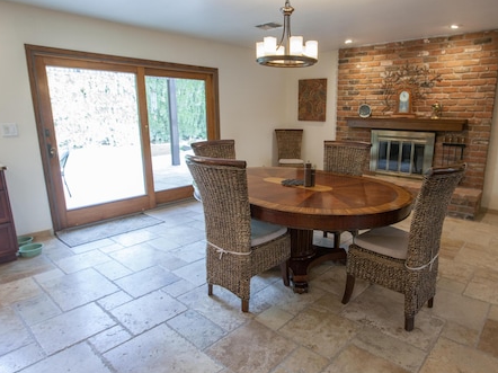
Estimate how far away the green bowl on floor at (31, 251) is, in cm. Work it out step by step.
Edges: (18, 251), (42, 248)
Actual size ≈ 22.9 cm
Size in the image = √((42 − 18)² + (251 − 248)²) = 24 px
Focal length ≈ 330 px
Depth = focal length × actual size / size in the image = 330 × 22.9 / 24 = 314.9 cm
